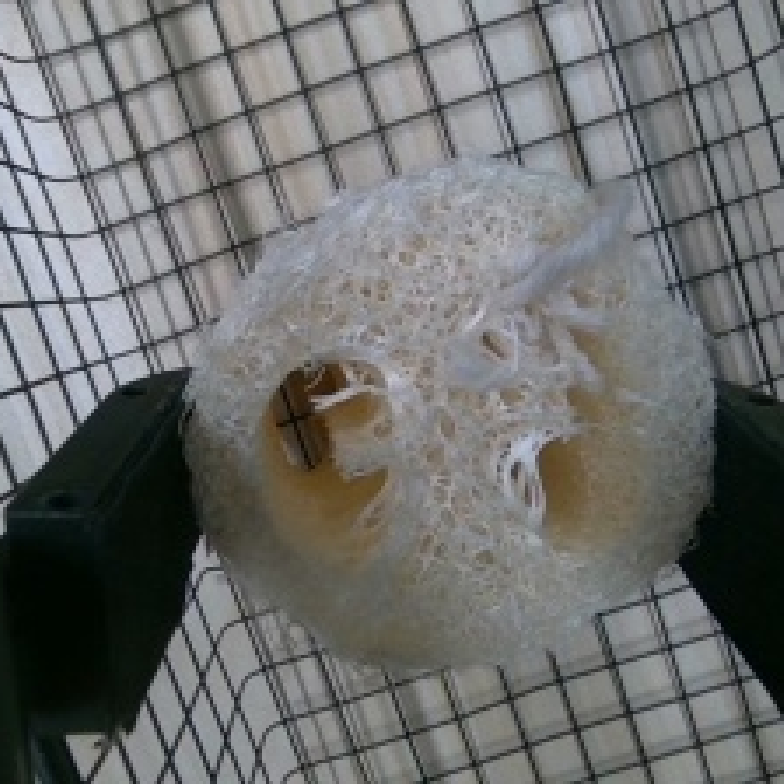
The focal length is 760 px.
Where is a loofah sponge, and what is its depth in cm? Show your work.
Position in the image: (456, 400)
Opposite edges: (200, 504), (702, 336)
Size in pixels = sqrt((702 - 200)**2 + (504 - 336)**2) = 529 px
True size ~ 6.0 cm
Depth = focal length * true size / size in pixels = 760 * 6.0 / 529 = 8.6 cm
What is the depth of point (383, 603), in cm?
8.2
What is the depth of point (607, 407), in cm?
8.3
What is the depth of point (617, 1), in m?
0.16
